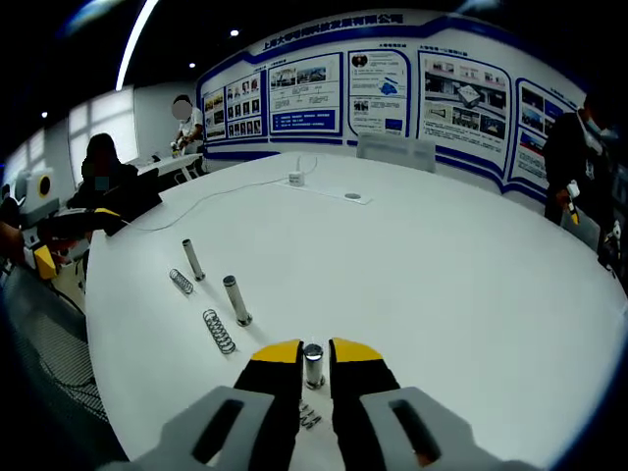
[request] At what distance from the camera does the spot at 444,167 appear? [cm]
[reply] It's about 162.9 centimeters away.
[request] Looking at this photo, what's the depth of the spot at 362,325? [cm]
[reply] Roughly 19.0 centimeters.
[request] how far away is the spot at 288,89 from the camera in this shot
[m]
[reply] I'd estimate 2.112 meters.
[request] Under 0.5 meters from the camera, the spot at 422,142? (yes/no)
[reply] No
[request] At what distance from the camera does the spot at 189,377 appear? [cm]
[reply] I'd say 13.0 centimeters.
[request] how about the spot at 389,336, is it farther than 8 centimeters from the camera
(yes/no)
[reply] Yes
